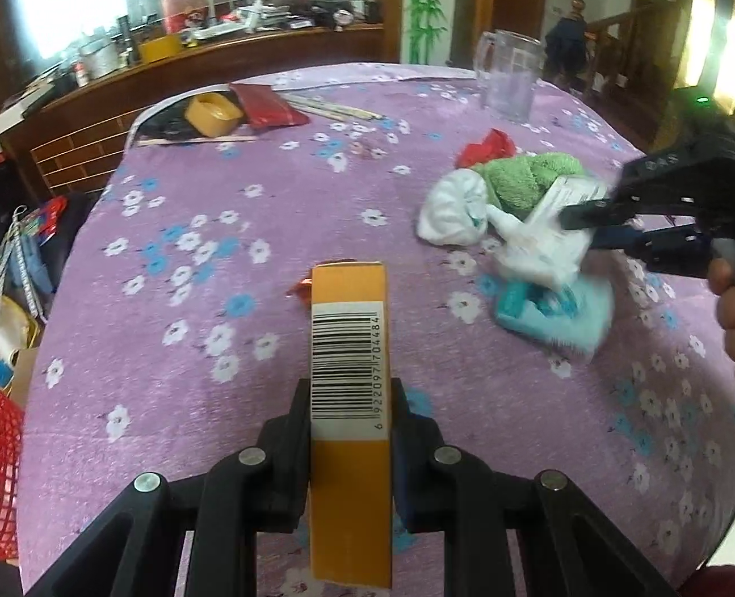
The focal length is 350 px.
Question: the depth at the red packet seen at (268, 106) in centimetres? No need to be exact.
Answer: 42 centimeters.

Question: Determine the distance from pixel (521, 294) to the red packet seen at (268, 106). Answer in centimetres. No need to be exact.
Answer: 41 centimeters.

Question: The orange box seen at (349, 327) is how far from the camera in centimetres? No need to be exact.
Answer: 10 centimeters.

Question: How far off is the purple flowered tablecloth seen at (194, 351) from whoever took this picture in centimetres? No need to be exact.
Answer: 21 centimeters.

Question: So how far away from us is pixel (521, 294) in this picture in centimetres? No need to be exact.
Answer: 22 centimeters.

Question: So how far is the yellow tape roll seen at (213, 111) from the orange box seen at (349, 327) in centimetres? No need to be exact.
Answer: 43 centimeters.

Question: Where along the depth axis is the yellow tape roll seen at (213, 111), counting from the camera in centimetres? No need to be exact.
Answer: 38 centimeters.

Question: depth of pixel (352, 282)
Answer in centimetres. No need to be exact.
Answer: 11 centimeters.

